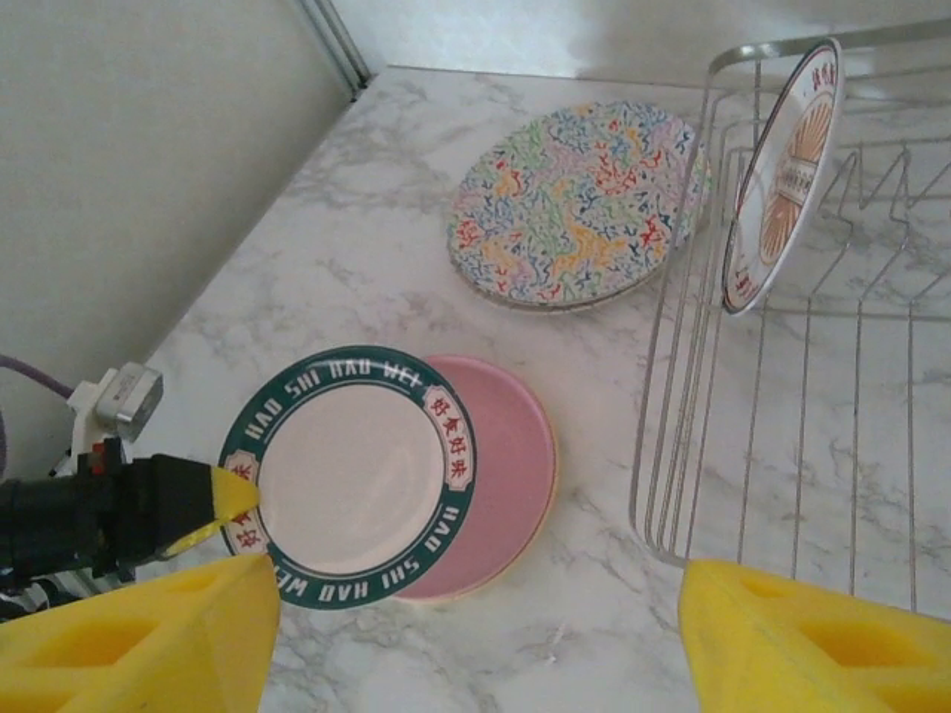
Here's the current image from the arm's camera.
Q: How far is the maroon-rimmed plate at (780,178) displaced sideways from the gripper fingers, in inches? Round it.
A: Estimate: 9 inches to the right.
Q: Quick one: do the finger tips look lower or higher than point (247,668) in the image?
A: The finger tips are higher in the image.
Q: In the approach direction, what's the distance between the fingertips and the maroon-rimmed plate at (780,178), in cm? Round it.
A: Around 38 centimetres to go.
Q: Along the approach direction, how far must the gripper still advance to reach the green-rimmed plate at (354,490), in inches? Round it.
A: 10 inches along the approach axis.
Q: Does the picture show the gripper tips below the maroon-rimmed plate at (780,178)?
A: Yes.
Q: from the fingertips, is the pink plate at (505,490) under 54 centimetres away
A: Yes.
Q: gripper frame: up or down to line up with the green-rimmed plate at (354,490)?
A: Shift down.
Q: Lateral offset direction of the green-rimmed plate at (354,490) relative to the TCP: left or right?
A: Hmm, left.
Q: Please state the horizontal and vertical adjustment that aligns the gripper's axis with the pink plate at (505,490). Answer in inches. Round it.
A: It's 1 inch to the right and 8 inches down in the gripper's frame.
